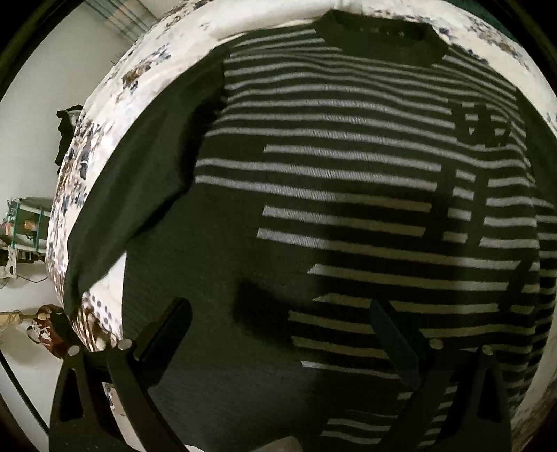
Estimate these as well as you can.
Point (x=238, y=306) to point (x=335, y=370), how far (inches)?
About 3.6 inches

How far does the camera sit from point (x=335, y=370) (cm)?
About 13.6 centimetres

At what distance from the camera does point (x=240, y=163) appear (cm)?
About 18.1 centimetres

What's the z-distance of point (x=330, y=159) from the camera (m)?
About 0.163 metres

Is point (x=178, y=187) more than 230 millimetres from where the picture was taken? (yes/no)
No

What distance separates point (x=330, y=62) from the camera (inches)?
About 7.1 inches

